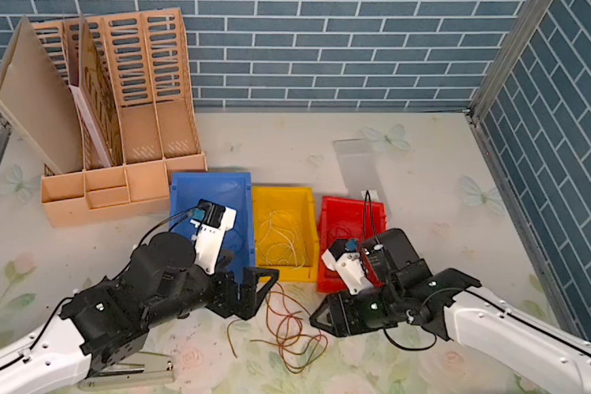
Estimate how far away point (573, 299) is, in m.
0.948
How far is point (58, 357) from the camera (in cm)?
50.9
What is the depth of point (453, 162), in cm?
115.2
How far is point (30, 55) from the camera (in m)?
1.023
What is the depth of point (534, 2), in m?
1.018
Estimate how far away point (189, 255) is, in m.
0.578
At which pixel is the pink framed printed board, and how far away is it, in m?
(91, 95), 0.906 m
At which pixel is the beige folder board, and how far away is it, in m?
(29, 83), 0.990 m
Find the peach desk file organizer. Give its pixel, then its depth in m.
(141, 60), 1.119 m
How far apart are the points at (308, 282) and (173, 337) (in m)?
0.268
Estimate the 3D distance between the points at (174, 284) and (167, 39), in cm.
66.3
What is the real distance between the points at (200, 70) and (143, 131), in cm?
19.8
